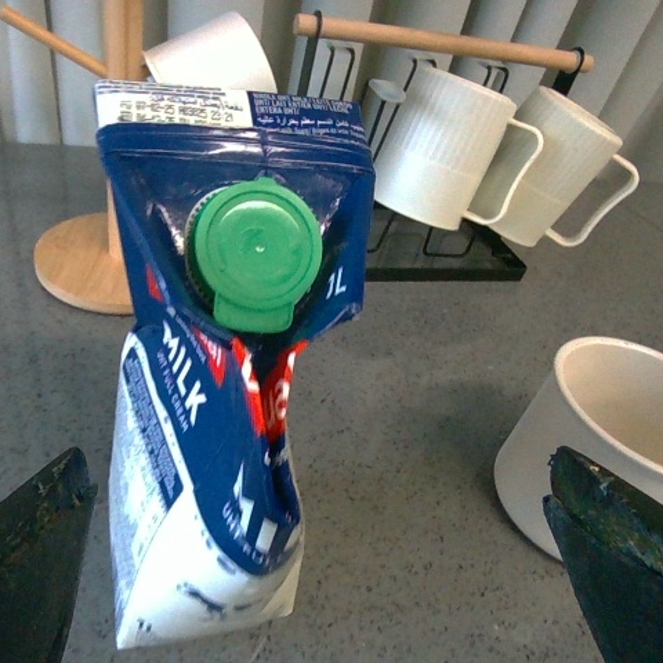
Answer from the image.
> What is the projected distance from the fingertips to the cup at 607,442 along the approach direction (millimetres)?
98 millimetres
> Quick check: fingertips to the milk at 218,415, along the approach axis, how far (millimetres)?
38 millimetres
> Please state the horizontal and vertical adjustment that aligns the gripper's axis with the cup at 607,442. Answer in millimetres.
right by 135 millimetres / down by 82 millimetres
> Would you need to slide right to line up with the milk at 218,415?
no
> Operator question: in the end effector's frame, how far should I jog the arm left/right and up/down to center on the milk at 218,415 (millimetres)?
left by 20 millimetres / down by 20 millimetres
